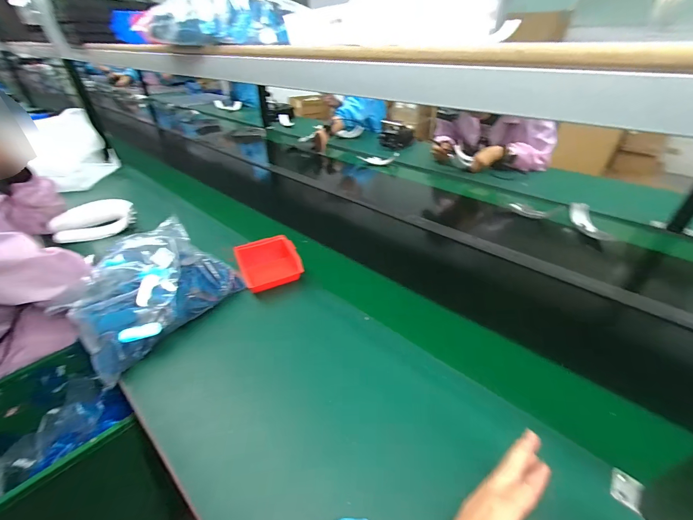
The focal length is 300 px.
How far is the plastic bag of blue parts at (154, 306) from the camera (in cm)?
60.9
